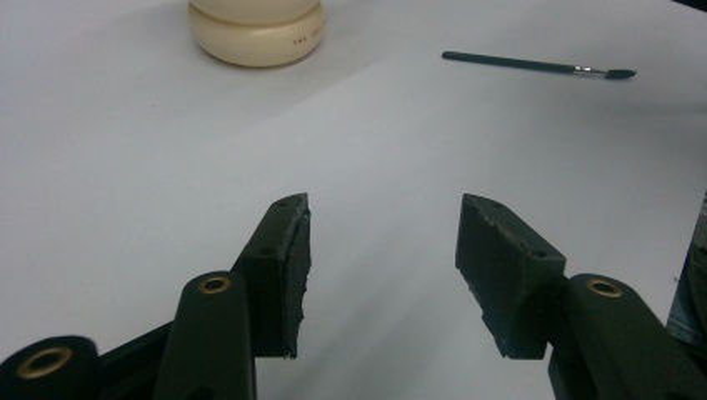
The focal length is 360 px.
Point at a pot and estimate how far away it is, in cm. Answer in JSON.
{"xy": [254, 32], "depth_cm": 24.5}
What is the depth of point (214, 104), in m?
0.243
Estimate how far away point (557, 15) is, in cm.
37.0
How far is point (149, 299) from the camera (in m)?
0.162
